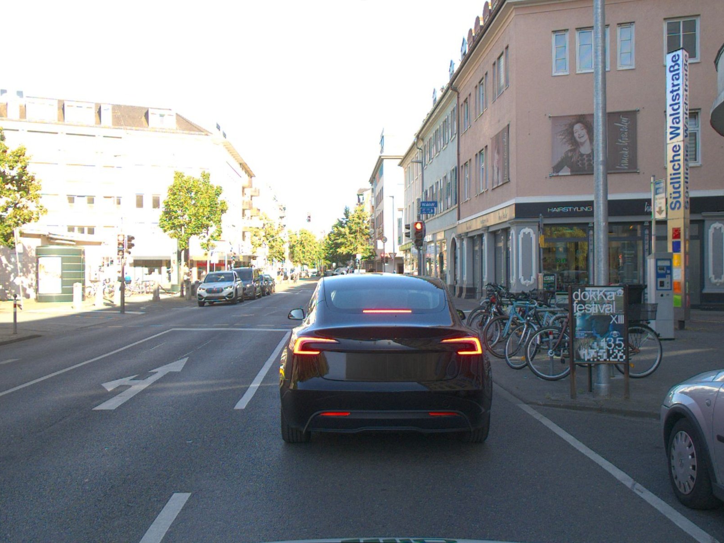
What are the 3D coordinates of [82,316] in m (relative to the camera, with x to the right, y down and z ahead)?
(-10.36, 1.57, 27.06)

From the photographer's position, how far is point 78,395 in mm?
9128

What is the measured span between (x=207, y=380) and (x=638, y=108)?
2116cm

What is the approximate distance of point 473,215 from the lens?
115ft

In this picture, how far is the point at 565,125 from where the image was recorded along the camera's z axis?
2684 centimetres

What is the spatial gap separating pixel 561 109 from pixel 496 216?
532 centimetres

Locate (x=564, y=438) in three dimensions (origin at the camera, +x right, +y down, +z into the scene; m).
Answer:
(1.84, 1.45, 6.66)

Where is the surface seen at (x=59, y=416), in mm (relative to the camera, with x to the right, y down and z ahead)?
(-3189, 1463, 7713)

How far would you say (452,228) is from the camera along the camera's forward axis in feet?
139

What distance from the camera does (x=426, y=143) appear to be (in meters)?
52.5

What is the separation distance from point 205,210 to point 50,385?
3490 cm

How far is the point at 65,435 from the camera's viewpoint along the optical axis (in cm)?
677

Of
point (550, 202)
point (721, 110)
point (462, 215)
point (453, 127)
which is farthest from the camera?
point (453, 127)

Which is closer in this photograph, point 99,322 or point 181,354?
point 181,354

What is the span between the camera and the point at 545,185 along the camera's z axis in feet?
88.9

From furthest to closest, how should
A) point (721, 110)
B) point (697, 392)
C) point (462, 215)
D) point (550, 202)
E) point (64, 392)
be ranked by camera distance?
1. point (462, 215)
2. point (550, 202)
3. point (721, 110)
4. point (64, 392)
5. point (697, 392)

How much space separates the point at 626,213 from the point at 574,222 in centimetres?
184

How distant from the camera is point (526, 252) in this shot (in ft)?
89.2

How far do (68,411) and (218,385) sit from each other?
2.17 m

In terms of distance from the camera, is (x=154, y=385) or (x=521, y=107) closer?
(x=154, y=385)

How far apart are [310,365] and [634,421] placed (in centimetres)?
374

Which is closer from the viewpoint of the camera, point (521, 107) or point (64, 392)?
point (64, 392)

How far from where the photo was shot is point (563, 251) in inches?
1227
